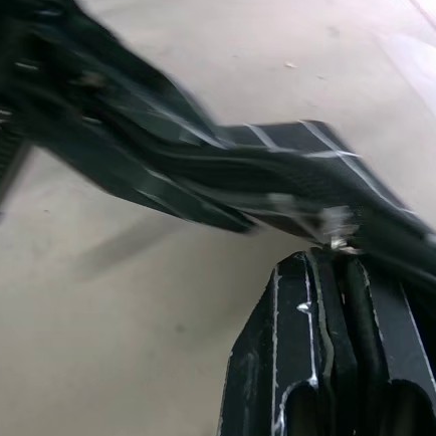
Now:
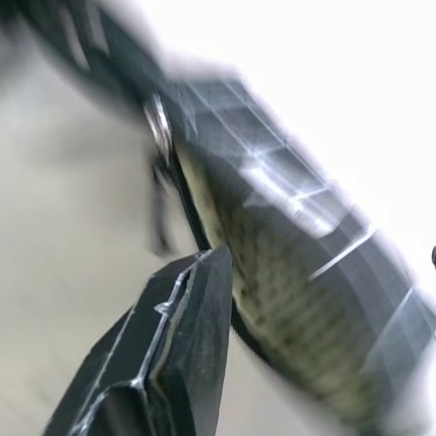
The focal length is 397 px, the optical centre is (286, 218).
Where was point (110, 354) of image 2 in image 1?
on the gripper
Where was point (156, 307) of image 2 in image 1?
on the gripper
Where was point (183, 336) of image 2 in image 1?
on the gripper
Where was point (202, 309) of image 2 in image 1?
on the gripper
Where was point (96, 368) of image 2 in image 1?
on the gripper
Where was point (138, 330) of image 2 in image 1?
on the gripper
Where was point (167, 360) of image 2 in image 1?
on the gripper
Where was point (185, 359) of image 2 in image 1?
on the gripper
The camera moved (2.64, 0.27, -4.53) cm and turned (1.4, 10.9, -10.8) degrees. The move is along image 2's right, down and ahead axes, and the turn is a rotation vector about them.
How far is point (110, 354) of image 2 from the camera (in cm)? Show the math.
Same point in image 1: it moves with the camera, so can't triangulate
Depth by eye ≈ 6.0 cm
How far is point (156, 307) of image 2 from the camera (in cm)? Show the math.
Same point in image 1: it moves with the camera, so can't triangulate
Depth by eye ≈ 6.8 cm
